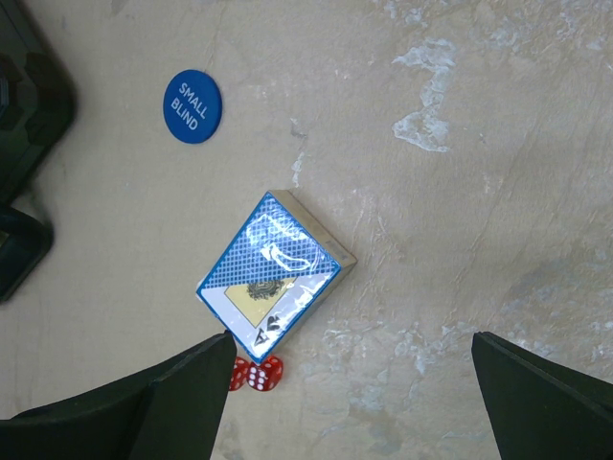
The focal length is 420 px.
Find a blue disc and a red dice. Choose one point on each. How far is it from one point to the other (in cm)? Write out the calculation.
Blue disc: pixel (192, 101), depth ~ 27.8 cm
Red dice: pixel (263, 378), depth ~ 26.8 cm
Offset across the image ~ 18.9 cm
Depth offset = 27.8 - 26.8 = 1.0 cm
Straight-line distance = sqrt(offset across the image**2 + depth offset**2) = sqrt(18.9**2 + 1.0**2) = 18.9 cm
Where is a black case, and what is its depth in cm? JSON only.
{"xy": [10, 93], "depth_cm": 27.6}
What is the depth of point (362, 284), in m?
0.252
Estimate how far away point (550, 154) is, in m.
0.205
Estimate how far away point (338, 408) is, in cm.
26.9
